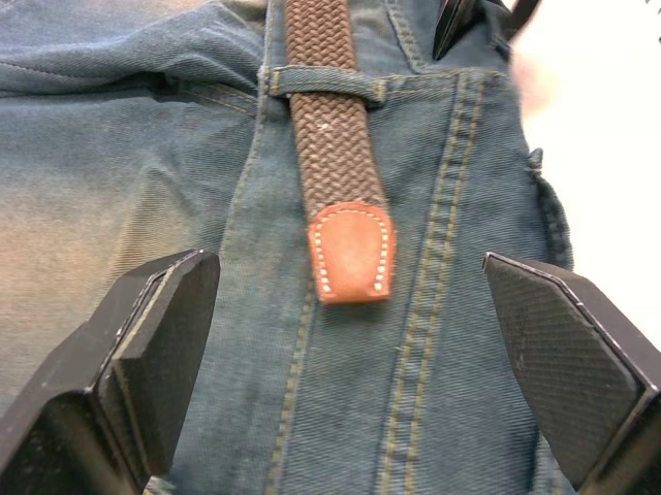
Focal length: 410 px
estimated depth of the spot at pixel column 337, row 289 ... 0.12m.
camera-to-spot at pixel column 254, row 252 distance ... 0.14m.
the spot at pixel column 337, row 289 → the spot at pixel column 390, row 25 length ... 0.13m.
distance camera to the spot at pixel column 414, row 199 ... 0.14m.
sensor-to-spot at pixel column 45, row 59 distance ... 0.16m.
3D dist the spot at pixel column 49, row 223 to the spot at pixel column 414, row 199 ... 0.13m.
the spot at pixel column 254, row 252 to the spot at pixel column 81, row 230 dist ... 0.06m.
